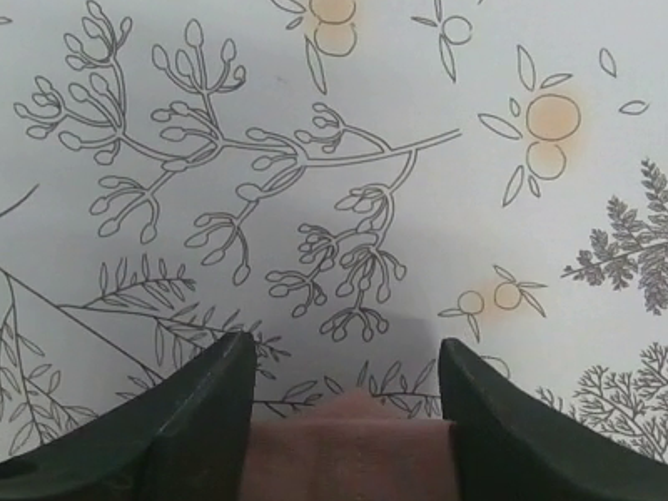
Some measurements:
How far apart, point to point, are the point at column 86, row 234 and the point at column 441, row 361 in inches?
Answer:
3.5 in
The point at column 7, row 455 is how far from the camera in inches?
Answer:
6.3 in
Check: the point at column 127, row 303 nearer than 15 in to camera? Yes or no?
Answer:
yes
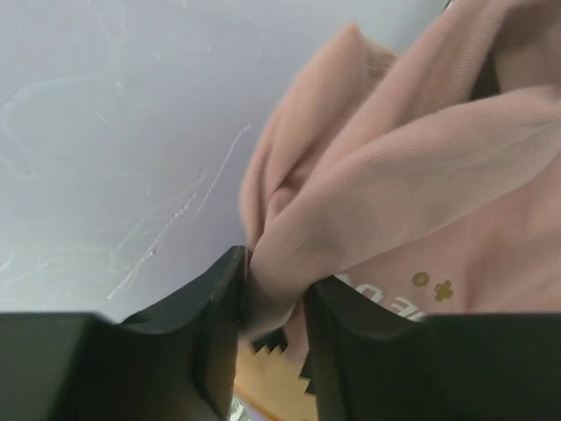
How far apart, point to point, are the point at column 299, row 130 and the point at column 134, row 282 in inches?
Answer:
7.7 in
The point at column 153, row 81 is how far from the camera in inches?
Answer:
8.0 in
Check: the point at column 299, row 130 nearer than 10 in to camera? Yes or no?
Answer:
yes
